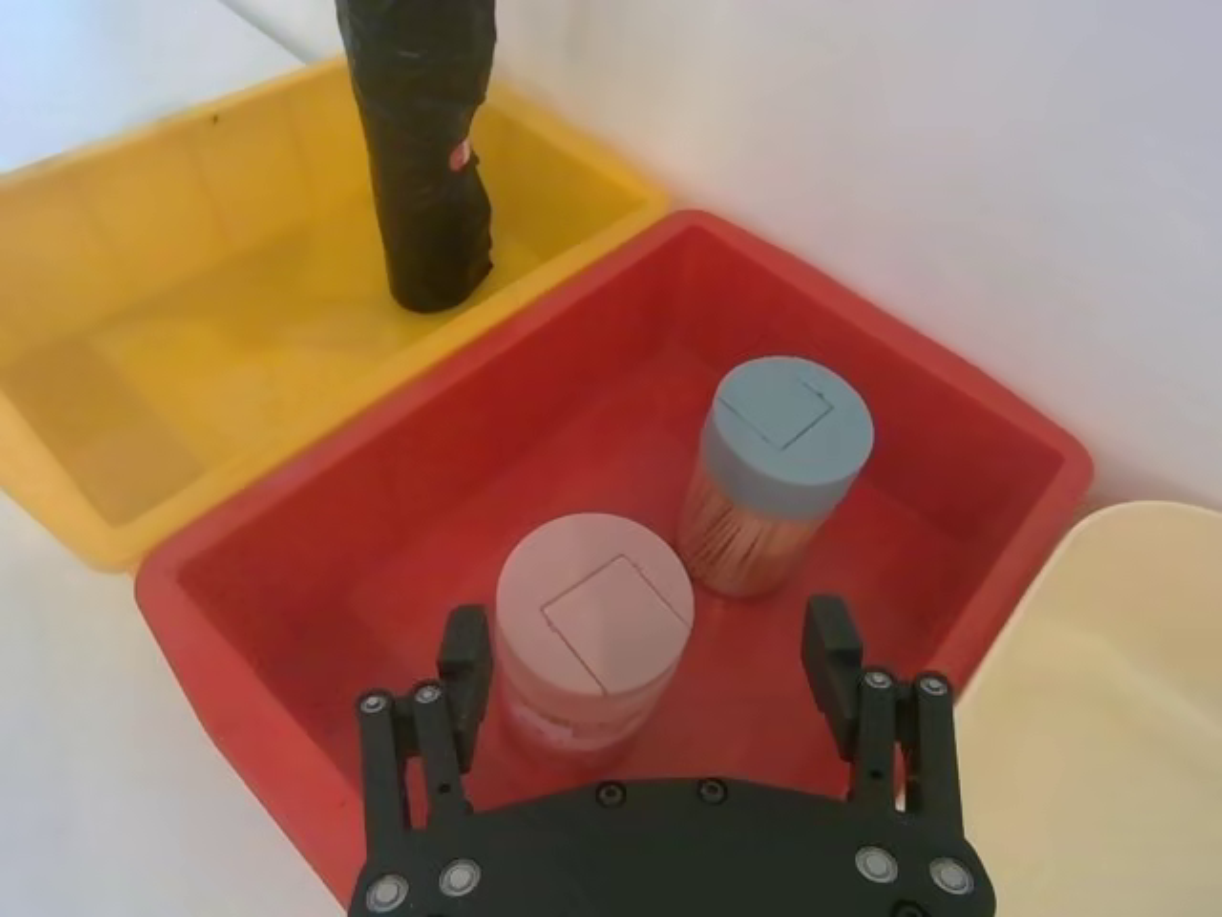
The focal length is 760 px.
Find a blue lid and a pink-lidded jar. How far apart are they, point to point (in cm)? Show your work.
Blue lid: at (787, 444), depth ~ 22.1 cm
Pink-lidded jar: at (596, 602), depth ~ 18.5 cm
Offset in the image plane ~ 6.8 cm
Depth offset = 22.1 - 18.5 = 3.6 cm
Straight-line distance = sqrt(offset in the image plane**2 + depth offset**2) = sqrt(6.8**2 + 3.6**2) = 7.7 cm
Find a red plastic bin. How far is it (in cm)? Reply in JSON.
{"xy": [302, 597], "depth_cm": 24.4}
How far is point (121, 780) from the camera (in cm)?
22.9
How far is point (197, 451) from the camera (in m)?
0.293
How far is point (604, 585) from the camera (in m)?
0.188
